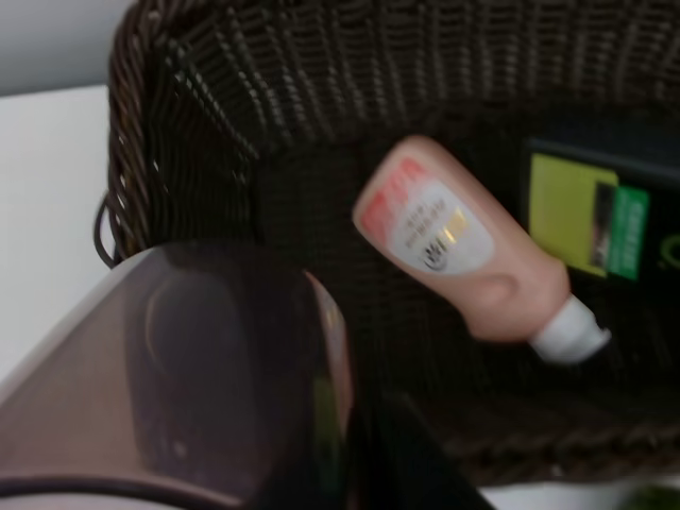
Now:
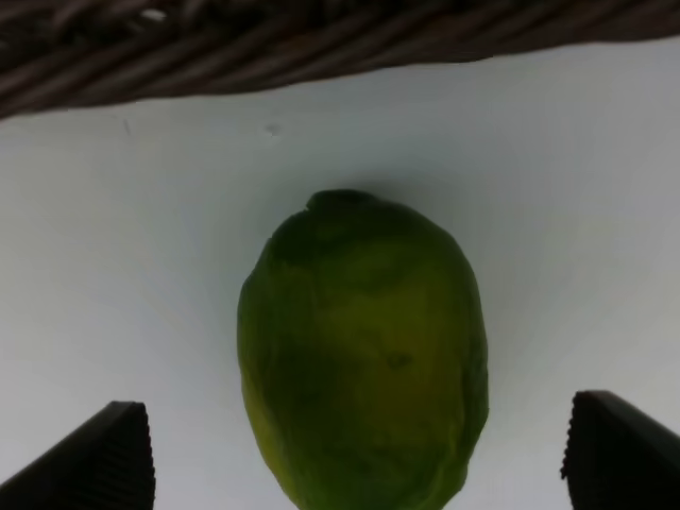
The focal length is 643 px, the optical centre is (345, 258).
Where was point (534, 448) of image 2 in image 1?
out of view
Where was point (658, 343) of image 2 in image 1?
out of view
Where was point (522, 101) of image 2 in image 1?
out of view
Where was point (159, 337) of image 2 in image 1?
out of view
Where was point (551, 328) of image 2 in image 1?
out of view
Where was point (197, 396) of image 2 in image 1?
out of view
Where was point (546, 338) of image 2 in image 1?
out of view
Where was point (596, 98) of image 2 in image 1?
out of view
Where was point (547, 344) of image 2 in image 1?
out of view
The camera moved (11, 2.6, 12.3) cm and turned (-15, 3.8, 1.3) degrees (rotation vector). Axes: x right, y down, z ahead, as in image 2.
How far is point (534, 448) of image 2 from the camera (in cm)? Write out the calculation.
Same point in image 1: out of view, so can't triangulate
Depth ≈ 17.4 cm
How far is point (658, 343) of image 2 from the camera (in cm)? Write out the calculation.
Same point in image 1: out of view, so can't triangulate
Depth ≈ 17.2 cm
